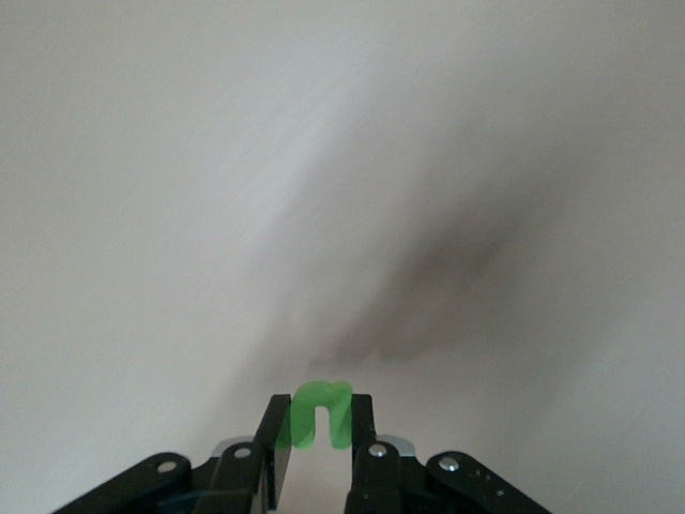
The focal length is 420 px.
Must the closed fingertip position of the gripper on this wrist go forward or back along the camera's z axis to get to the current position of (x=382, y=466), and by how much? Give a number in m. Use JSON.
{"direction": "back", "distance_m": 0.054}

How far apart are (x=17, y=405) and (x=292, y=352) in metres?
0.158

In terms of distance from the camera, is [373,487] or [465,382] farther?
[465,382]

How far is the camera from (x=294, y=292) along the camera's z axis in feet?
0.679

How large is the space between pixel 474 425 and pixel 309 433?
0.109m

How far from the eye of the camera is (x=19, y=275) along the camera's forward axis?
0.696 ft

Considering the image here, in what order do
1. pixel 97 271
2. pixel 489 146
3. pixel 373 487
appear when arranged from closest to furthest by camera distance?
pixel 373 487
pixel 489 146
pixel 97 271

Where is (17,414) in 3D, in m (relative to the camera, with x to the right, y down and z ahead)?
(-0.182, 0.085, 0.228)

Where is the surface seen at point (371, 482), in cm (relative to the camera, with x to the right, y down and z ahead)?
(0.6, 5.3, 9.9)

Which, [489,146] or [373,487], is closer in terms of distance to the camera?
[373,487]

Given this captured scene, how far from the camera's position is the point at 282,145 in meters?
0.193

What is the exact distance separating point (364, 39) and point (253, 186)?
8.3 cm

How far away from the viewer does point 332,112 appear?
0.189 m

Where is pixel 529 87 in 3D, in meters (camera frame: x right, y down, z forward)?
(0.081, -0.077, 0.183)

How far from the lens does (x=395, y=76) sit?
7.28 inches

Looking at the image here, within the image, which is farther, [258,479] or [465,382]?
[465,382]

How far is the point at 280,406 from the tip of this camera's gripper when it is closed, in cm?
2.2

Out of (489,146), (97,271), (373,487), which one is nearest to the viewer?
(373,487)

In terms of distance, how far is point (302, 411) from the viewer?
0.147 meters

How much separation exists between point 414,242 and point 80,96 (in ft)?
0.564

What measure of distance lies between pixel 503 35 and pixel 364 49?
61 mm

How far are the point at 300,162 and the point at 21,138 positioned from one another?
13.5cm

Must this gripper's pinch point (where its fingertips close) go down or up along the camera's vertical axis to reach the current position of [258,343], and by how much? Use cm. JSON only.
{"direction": "up", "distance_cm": 2.0}

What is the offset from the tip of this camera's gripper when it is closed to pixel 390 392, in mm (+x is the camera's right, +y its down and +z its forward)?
(33, 6, 51)

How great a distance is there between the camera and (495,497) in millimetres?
95

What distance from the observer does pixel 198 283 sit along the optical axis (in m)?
0.208

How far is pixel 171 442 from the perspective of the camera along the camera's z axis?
0.746 ft
